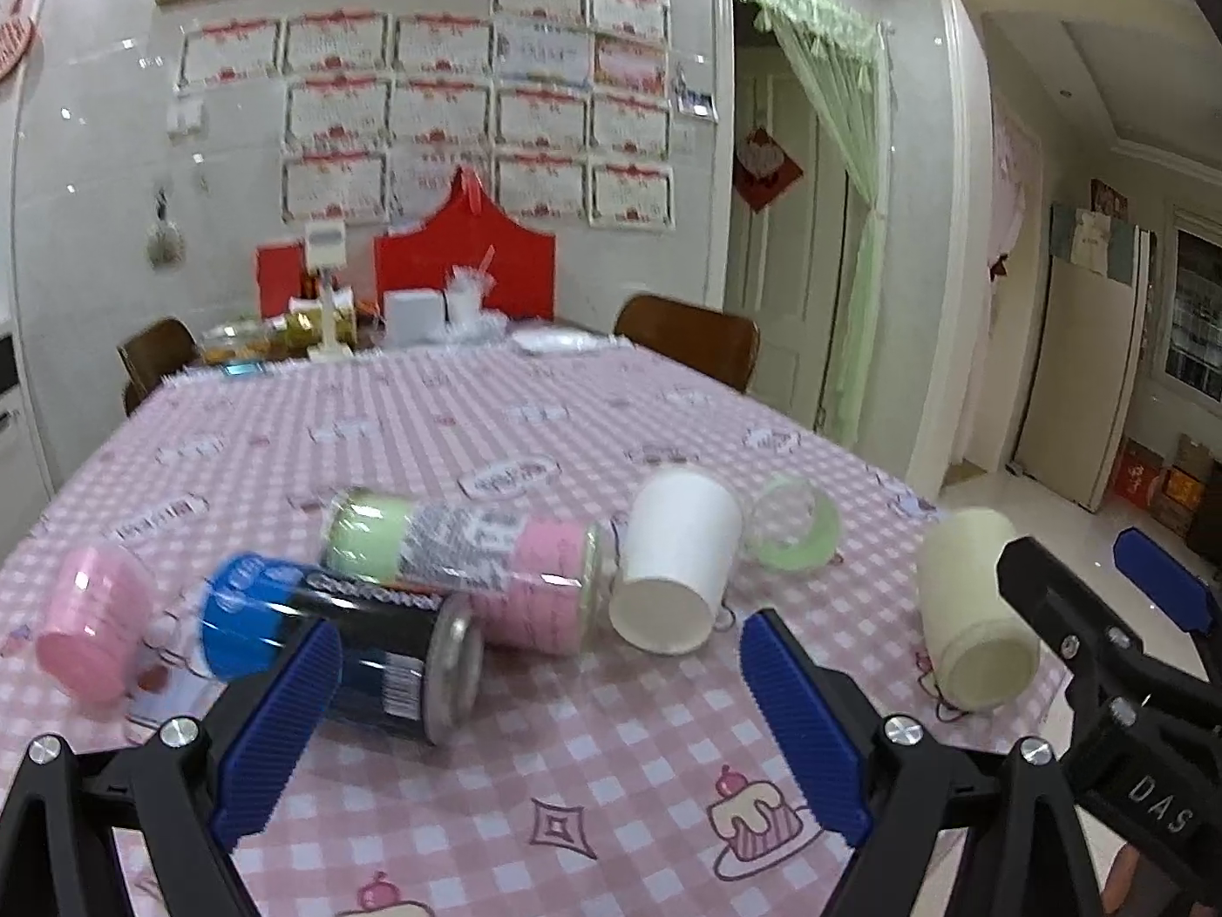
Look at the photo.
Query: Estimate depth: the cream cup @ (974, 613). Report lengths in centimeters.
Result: 19 cm
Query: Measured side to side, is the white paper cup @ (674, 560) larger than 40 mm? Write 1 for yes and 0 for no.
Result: 1
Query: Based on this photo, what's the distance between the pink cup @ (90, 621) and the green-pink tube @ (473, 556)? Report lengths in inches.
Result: 8 in
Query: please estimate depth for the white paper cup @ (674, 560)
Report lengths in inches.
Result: 10 in
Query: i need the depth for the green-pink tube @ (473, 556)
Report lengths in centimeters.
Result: 24 cm
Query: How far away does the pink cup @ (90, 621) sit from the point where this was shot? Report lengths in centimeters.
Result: 18 cm
